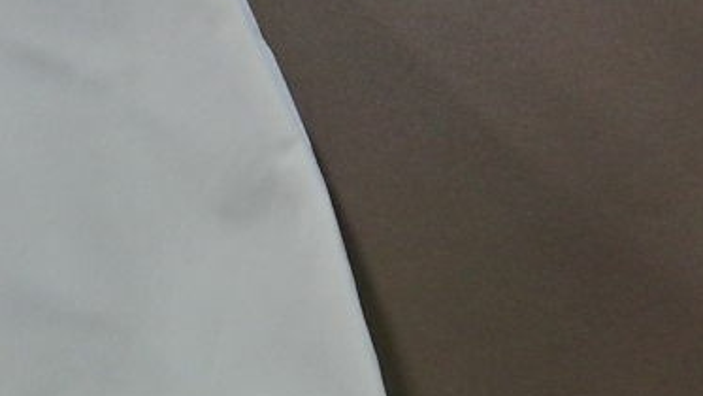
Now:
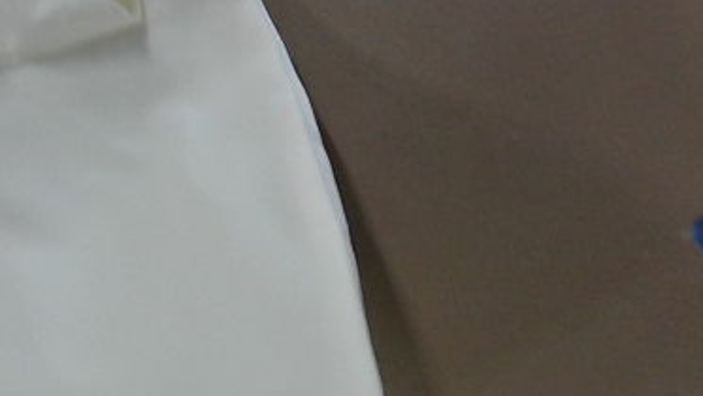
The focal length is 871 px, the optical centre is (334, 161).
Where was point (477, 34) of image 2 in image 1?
[670, 107]
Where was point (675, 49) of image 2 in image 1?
out of view
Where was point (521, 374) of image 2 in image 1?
out of view
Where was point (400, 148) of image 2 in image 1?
[565, 251]
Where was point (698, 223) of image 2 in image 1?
out of view
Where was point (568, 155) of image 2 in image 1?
out of view
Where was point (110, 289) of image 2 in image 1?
out of view
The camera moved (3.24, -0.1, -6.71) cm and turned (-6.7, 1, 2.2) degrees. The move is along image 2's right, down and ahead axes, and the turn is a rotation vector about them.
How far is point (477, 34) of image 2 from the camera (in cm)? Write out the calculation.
Match in image 1: (670, 107)
Lens distortion: small
With the camera's turn undone = (670, 107) rotated by (6.7, -1, -2.2) degrees = (653, -9)
Disparity in x = 653 - 477 = 176 px
Pixels from centre = 653 - 334 = 319 px
Depth = (focal length × move right - pixels from centre × move ahead) / disparity = (871 × 3.24 - 319 × (-6.71)) / 176 = (2822.04 - (-2140.49)) / 176 = 4962.53 / 176 = 28.2 cm
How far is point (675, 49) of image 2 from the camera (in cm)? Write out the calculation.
Match in image 1: out of view, so can't triangulate
Depth ≈ 26.8 cm
